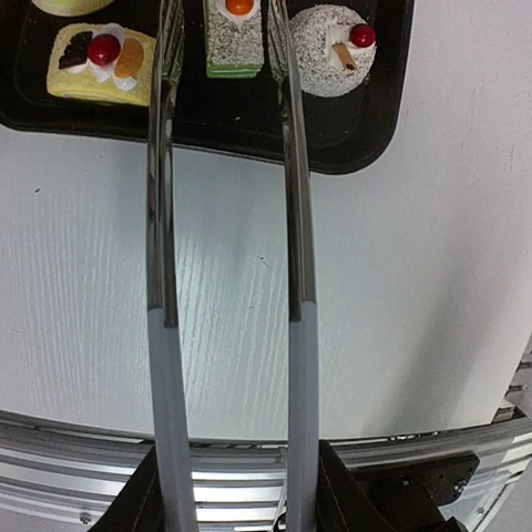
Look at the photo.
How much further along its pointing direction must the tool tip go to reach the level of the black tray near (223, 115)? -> 0.161 metres
